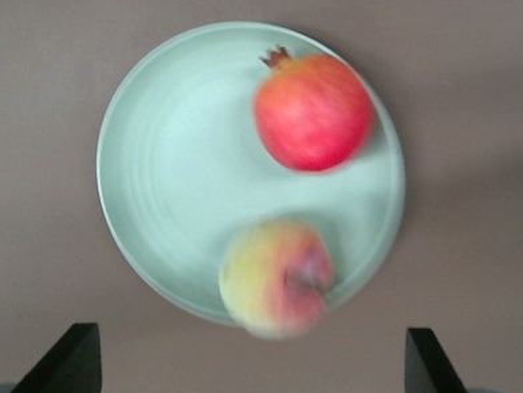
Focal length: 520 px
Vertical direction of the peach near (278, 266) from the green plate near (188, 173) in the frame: down
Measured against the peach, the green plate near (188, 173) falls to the left in the image.
